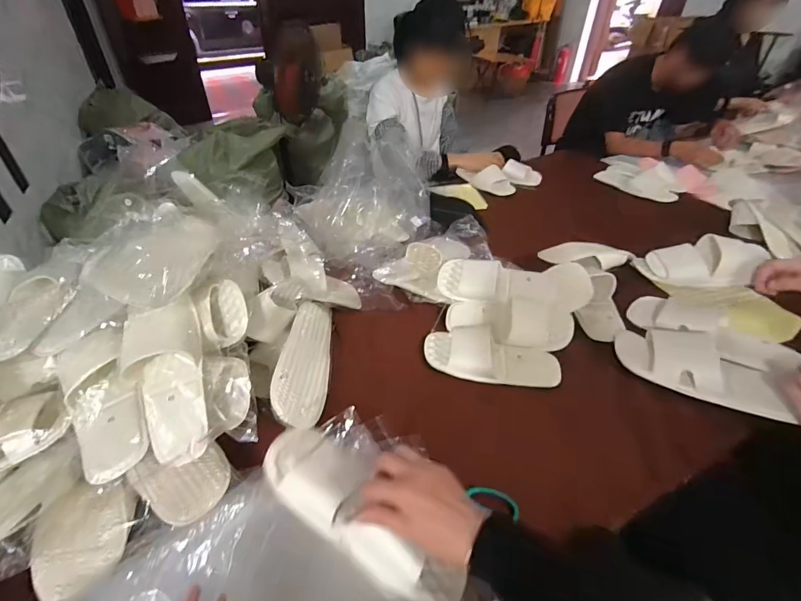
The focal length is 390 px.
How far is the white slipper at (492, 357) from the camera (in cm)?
71.2
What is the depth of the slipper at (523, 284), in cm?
81.4
